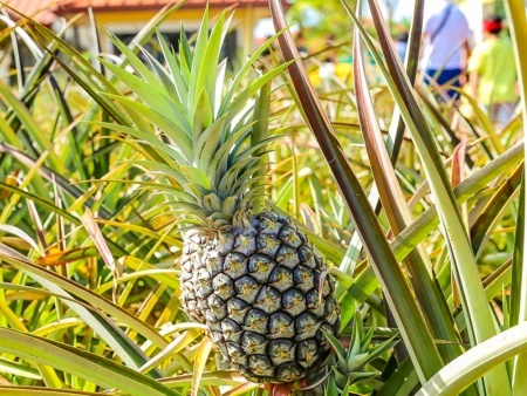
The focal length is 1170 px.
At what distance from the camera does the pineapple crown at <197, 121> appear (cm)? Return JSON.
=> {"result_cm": 97.8}
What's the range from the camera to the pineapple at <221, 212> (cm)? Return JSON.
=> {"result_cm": 100.4}
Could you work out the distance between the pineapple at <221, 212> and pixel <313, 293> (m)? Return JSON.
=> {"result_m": 0.104}
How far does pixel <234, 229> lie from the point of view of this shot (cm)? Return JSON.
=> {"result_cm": 100.9}
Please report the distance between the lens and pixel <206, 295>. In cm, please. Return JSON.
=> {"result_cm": 99.8}
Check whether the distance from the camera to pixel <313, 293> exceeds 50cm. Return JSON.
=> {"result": true}
